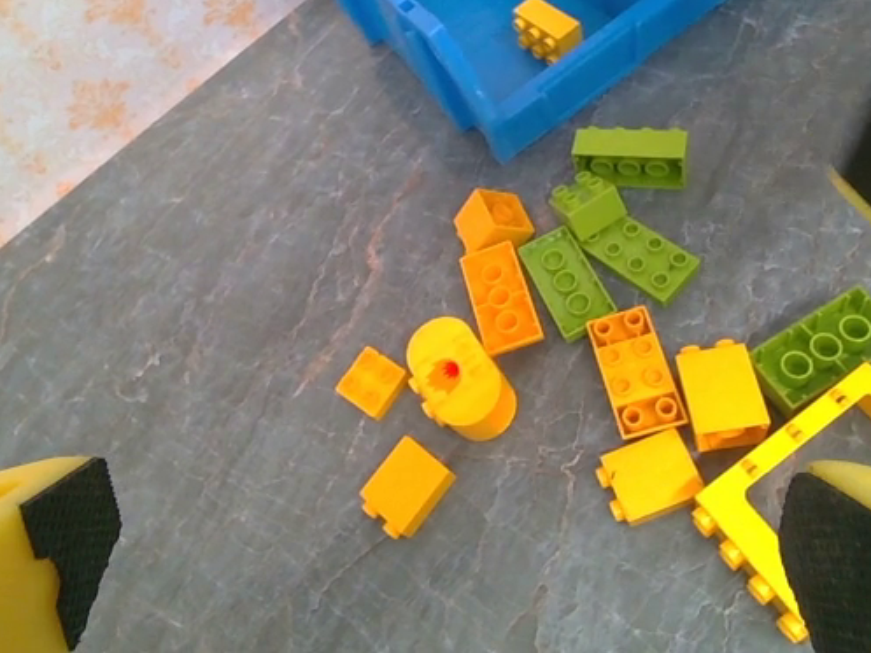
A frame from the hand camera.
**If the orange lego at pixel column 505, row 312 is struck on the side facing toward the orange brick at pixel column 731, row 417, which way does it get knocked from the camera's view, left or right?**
left

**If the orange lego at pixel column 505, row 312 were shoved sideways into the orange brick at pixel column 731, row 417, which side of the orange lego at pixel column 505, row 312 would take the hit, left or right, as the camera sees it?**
right

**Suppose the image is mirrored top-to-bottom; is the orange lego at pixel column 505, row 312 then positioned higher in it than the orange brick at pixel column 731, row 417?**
no

